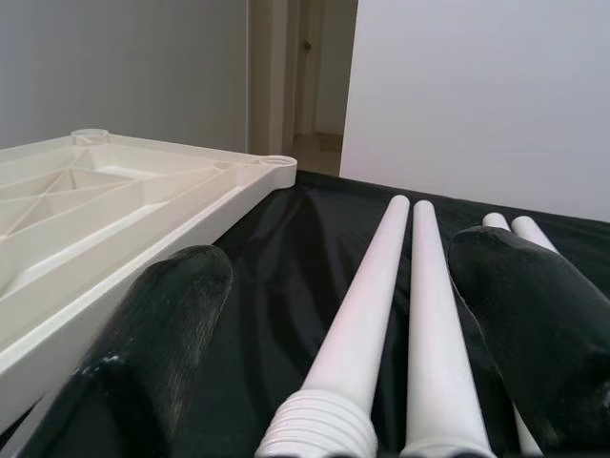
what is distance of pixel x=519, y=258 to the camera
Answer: 2.9 inches
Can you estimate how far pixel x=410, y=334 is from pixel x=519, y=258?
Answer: 6.9 inches
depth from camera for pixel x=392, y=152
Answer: 23.5 inches
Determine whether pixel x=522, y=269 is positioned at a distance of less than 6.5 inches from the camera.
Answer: yep
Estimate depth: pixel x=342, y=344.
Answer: 8.0 inches
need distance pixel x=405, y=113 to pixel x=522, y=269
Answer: 21.3 inches
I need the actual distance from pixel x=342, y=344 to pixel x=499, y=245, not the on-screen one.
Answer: 5.4 inches
